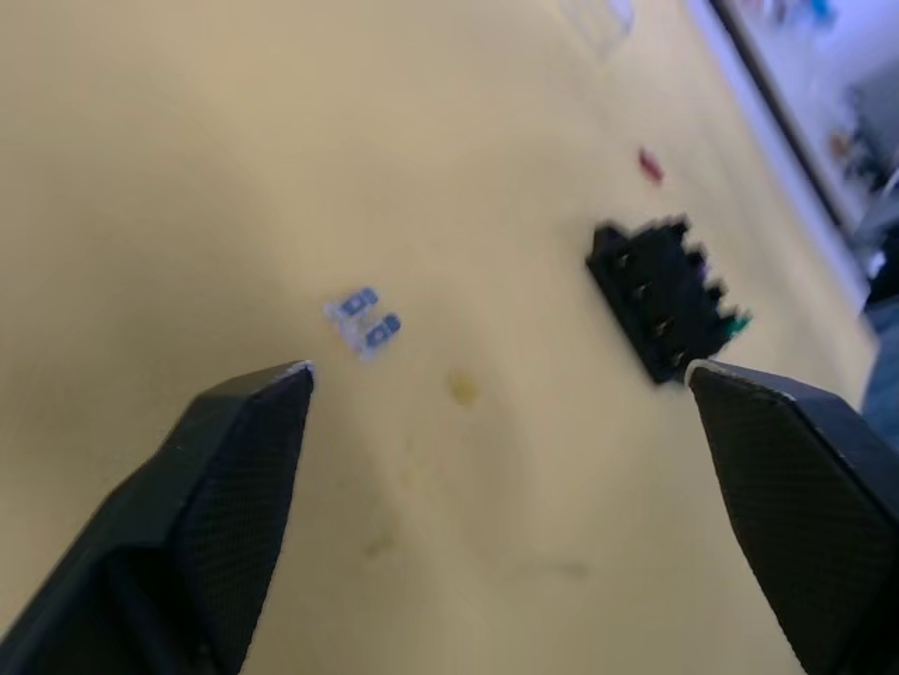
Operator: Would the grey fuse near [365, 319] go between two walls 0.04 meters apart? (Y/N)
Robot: Y
